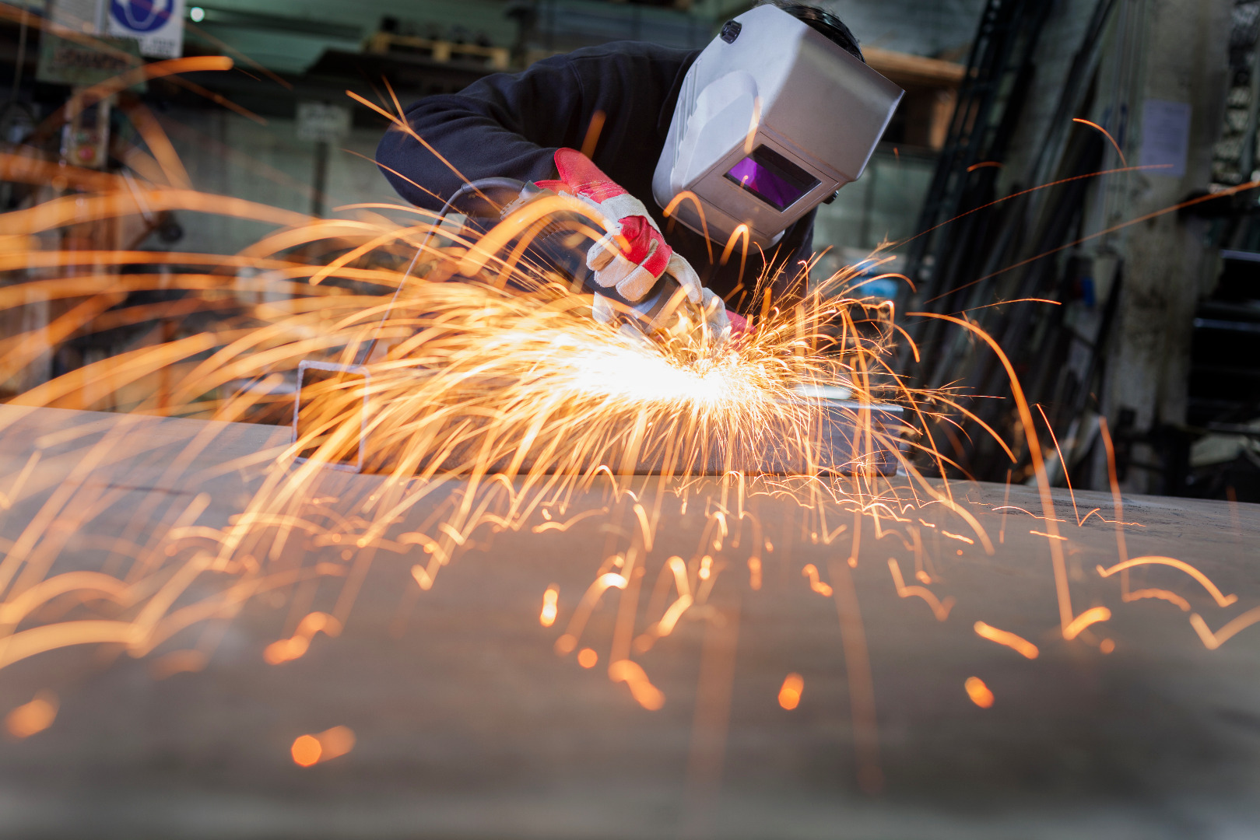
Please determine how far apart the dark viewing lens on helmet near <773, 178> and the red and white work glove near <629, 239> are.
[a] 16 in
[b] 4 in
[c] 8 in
c
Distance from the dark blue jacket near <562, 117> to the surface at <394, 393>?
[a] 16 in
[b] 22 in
b
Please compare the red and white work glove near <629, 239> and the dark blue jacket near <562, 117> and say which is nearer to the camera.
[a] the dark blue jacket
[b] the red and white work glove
b
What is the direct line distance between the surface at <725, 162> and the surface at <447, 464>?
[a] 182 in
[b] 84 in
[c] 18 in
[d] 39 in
c
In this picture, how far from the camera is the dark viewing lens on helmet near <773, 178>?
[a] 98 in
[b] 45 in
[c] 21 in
b
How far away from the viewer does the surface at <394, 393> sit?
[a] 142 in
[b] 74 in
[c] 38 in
c
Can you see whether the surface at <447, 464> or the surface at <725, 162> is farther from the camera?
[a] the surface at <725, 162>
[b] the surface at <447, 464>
a
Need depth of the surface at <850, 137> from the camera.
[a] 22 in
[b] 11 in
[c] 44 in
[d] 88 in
c
